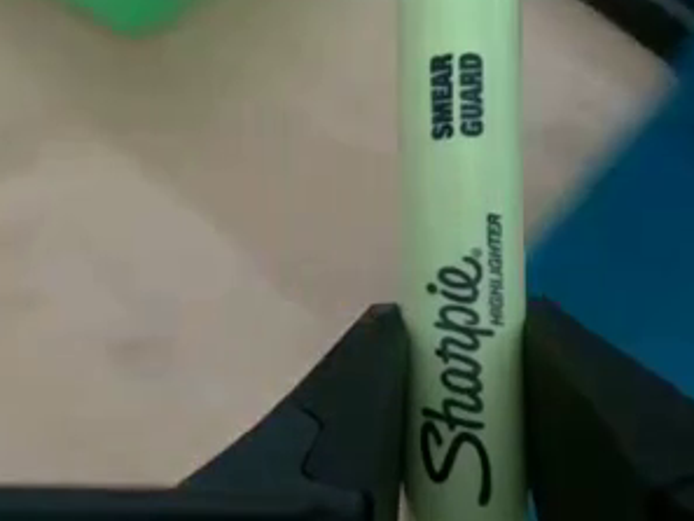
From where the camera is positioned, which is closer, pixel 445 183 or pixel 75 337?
pixel 445 183

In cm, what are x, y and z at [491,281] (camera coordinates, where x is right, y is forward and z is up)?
(1.8, 9.1, -0.2)

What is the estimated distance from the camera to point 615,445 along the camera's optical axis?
6.7 cm

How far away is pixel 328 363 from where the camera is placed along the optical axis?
0.084m

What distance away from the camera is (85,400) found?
0.207 meters

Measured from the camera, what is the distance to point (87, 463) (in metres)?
0.201

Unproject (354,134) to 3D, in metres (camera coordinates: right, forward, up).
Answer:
(0.002, 0.243, 0.041)

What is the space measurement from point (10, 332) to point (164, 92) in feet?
0.283

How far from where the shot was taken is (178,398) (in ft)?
0.686

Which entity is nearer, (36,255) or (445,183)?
(445,183)

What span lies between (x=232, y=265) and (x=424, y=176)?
5.38 inches

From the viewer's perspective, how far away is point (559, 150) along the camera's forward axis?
0.247 meters

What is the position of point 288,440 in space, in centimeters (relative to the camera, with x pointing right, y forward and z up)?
(-0.5, 6.7, -1.5)

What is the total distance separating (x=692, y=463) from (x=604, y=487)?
0.011 metres

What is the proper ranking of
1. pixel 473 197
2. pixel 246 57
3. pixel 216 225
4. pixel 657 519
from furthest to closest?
1. pixel 246 57
2. pixel 216 225
3. pixel 473 197
4. pixel 657 519

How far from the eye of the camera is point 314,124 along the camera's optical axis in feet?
0.796

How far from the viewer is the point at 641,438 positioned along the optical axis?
0.066 m

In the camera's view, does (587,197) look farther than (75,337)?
Yes

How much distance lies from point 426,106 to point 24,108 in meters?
0.180

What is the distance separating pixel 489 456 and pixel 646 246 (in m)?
0.171

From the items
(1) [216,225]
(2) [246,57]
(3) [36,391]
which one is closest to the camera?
(3) [36,391]

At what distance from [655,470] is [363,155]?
0.187 m

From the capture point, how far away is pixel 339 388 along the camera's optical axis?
0.077m
